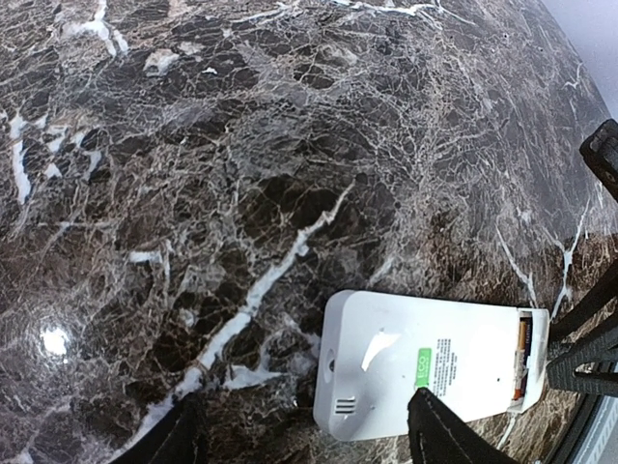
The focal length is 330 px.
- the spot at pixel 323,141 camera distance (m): 0.137
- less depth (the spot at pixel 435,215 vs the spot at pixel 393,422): spot at pixel 393,422
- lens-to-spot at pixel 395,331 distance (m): 0.112
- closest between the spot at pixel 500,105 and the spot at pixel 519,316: spot at pixel 519,316
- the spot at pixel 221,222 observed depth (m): 0.116
